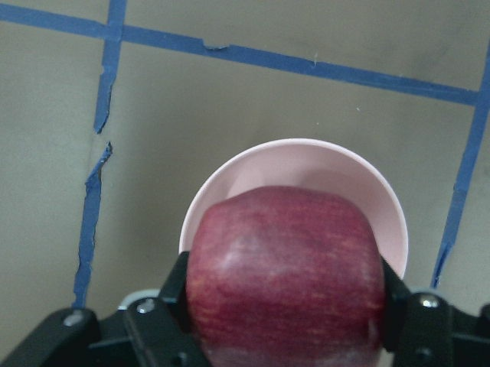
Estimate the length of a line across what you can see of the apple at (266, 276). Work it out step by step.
Actual span ≈ 6.5 cm
Opposite edges: (187, 276), (383, 276)
Apparent span = 383 - 187 = 196 px
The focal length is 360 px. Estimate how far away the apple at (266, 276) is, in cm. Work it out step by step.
Distance = focal length * actual span / apparent span = 360 * 6.5 / 196 = 11.9 cm
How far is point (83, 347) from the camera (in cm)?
9.7
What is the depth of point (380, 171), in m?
0.240
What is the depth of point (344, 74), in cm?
22.9
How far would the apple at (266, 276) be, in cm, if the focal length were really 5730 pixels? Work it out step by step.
Distance = focal length * actual span / apparent span = 5730 * 6.5 / 196 = 190.0 cm
